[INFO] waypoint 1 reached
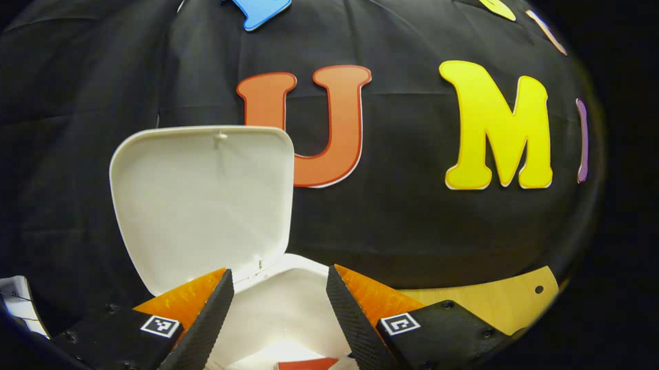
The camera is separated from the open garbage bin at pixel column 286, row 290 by 0.263 metres.
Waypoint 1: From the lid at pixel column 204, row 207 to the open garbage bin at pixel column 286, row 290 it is 0.179 metres.
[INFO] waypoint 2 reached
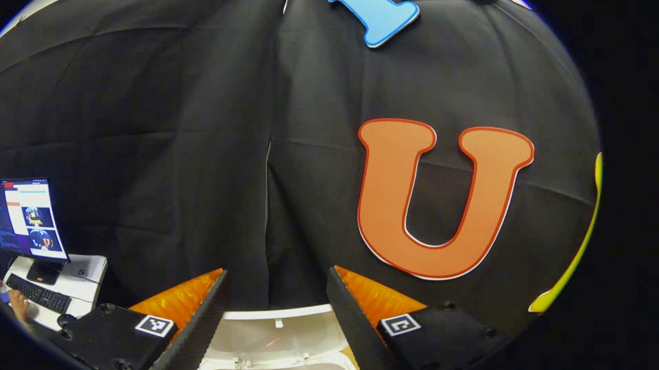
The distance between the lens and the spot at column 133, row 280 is 0.447 metres.
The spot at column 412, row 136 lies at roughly 0.345 metres from the camera.
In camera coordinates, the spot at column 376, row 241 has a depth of 0.383 metres.
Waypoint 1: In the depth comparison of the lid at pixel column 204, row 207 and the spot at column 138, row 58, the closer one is the lid at pixel column 204, row 207.
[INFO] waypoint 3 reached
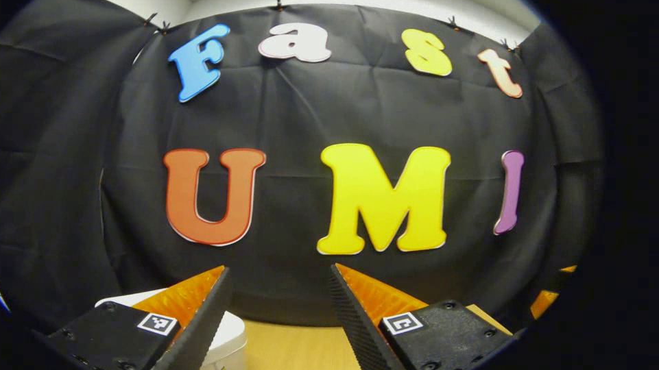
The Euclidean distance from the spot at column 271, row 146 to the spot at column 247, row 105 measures 0.158 metres.
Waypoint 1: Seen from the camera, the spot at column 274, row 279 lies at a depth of 0.245 metres.
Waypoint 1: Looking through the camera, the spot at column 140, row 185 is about 0.111 metres away.
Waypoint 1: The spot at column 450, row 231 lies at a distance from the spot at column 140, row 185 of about 0.511 metres.
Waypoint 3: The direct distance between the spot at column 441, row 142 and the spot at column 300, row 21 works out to 0.655 metres.
